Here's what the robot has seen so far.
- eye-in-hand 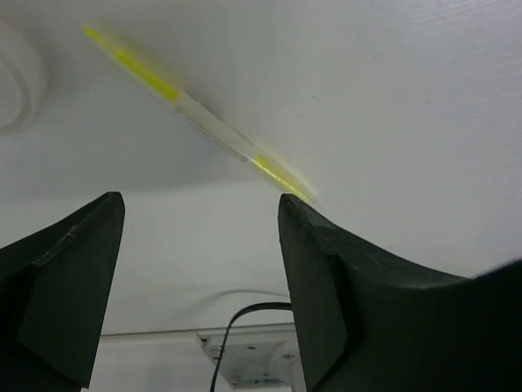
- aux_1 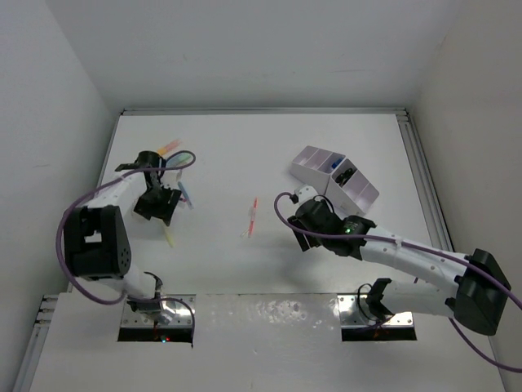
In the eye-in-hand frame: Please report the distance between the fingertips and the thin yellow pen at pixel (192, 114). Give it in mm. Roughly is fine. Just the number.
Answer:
48
